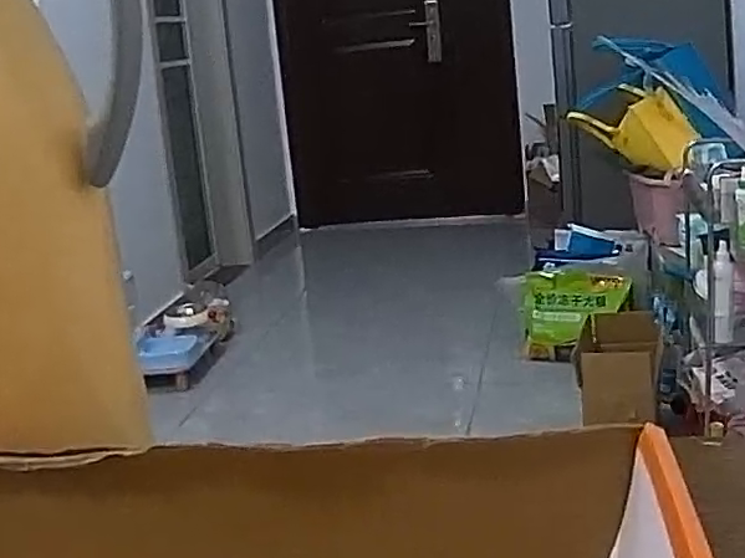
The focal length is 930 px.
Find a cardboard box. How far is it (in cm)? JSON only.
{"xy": [615, 348], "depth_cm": 199.6}
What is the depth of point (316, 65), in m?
4.39
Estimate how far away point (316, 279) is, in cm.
389.9
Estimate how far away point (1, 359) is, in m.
0.36
